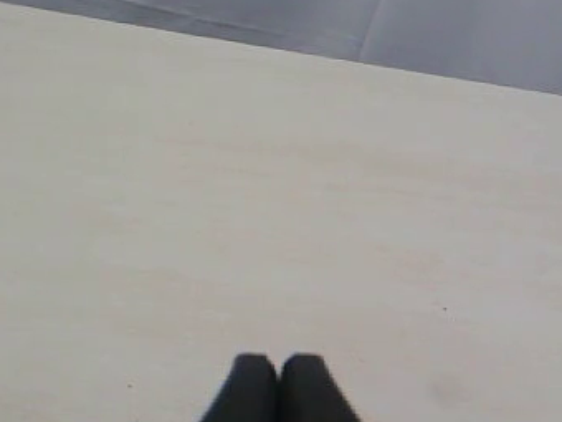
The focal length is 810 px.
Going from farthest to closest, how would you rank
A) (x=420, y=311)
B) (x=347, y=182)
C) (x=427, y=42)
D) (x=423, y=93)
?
(x=427, y=42), (x=423, y=93), (x=347, y=182), (x=420, y=311)

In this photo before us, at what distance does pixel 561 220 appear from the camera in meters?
0.537

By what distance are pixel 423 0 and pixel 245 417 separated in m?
0.798

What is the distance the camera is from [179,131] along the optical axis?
54.3cm

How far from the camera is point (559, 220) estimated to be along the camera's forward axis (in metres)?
0.536

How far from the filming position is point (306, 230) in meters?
0.478

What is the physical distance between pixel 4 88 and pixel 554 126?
0.411 m

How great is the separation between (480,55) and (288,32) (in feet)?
0.667

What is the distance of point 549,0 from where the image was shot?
834 millimetres

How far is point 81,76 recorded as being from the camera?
579 millimetres

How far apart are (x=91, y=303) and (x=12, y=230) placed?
7.0 cm

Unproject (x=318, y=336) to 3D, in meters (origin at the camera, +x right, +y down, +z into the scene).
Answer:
(0.019, 0.063, 0.407)

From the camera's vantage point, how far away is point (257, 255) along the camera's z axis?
45.0 cm

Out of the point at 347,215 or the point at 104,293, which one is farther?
the point at 347,215

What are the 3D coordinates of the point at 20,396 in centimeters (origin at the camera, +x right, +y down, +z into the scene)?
(-11.1, 7.9, 34.6)

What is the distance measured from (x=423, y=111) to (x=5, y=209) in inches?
12.88

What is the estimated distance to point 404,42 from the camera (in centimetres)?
86.7

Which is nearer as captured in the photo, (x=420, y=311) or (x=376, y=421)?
(x=376, y=421)

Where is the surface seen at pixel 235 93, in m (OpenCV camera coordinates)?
(-0.034, -0.087, 0.599)

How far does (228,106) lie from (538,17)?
1.360 ft

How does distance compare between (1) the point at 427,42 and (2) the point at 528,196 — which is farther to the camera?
(1) the point at 427,42

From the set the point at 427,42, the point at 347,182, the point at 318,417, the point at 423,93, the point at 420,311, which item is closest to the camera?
the point at 318,417

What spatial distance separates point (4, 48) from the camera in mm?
591
